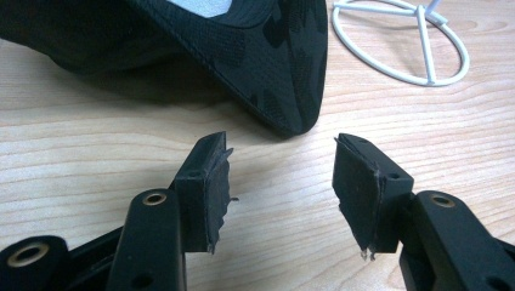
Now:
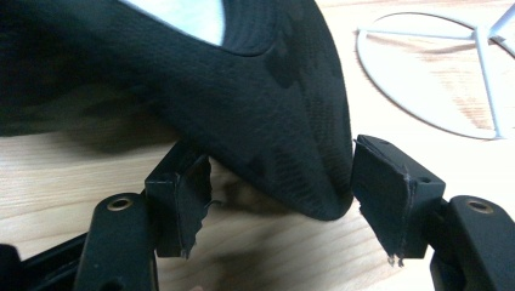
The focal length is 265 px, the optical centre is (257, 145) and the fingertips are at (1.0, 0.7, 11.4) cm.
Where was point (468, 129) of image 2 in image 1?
[409, 77]
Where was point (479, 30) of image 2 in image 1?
[418, 7]
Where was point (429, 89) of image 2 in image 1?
[383, 51]
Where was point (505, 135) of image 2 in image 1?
[435, 81]
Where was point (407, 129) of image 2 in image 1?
[366, 76]
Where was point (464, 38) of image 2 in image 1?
[409, 14]
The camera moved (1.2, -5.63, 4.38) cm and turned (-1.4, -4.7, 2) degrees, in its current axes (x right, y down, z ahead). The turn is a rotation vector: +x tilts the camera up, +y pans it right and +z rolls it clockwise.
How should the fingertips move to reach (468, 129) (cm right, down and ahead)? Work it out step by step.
In image 1: (409, 77)
Lens distortion: small
With the camera's turn undone = (409, 77) rotated by (1.4, 4.7, -2) degrees = (438, 60)
Disparity in y = 60 - 129 = -69 px
Pixels from centre = 60 - 145 = -85 px
Depth = (focal length * move down - pixels from centre * move ahead) / disparity = (265 * (-5.63) - (-85) * 4.38) / (-69) = (-1491.95 - (-372.3)) / (-69) = -1119.65 / (-69) = 16.2 cm
Right of the camera ~ 13.1 cm
Down from the camera ~ -1.0 cm
From the fingertips = (right, down, depth) - fingertips = (13.1, -1.0, 16.2) - (1.0, 0.7, 11.4) = (12.1, -1.7, 4.8) cm
Between the fingers? no
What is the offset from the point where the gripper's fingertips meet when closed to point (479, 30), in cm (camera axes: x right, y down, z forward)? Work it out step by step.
In image 1: (418, 7)
Lens distortion: small
With the camera's turn undone = (418, 7) rotated by (1.4, 4.7, -2) degrees = (446, -16)
Disparity in y = -16 - 30 = -46 px
Pixels from centre = -16 - 145 = -161 px
Depth = (focal length * move down - pixels from centre * move ahead) / disparity = (265 * (-5.63) - (-161) * 4.38) / (-46) = (-1491.95 - (-705.18)) / (-46) = -786.77 / (-46) = 17.1 cm
Right of the camera ~ 14.5 cm
Down from the camera ~ -7.5 cm
From the fingertips = (right, down, depth) - fingertips = (14.5, -7.5, 17.1) - (1.0, 0.7, 11.4) = (13.5, -8.2, 5.7) cm
Between the fingers? no
